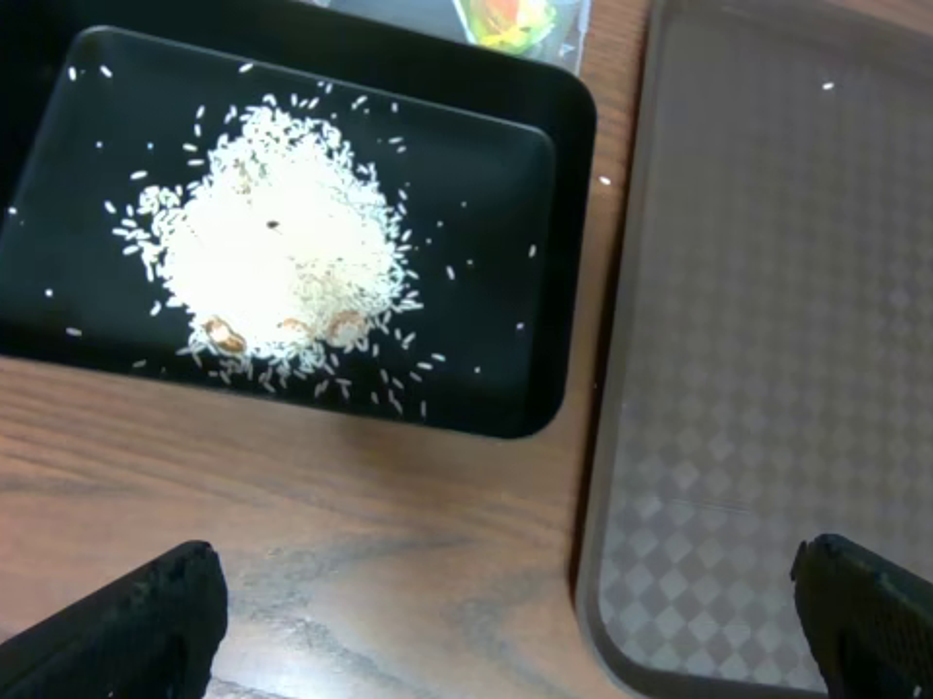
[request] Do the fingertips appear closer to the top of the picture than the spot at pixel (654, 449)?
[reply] no
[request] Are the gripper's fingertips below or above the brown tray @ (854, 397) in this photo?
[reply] below
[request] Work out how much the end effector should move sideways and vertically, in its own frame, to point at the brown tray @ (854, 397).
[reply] 19.2 centimeters right; 10.4 centimeters down
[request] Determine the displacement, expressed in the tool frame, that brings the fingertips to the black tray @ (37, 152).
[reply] 22.0 centimeters left; 2.7 centimeters up; 23.3 centimeters forward
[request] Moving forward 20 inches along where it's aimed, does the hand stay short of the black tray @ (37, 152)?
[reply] no
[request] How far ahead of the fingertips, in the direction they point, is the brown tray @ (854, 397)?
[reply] 23.1 centimeters
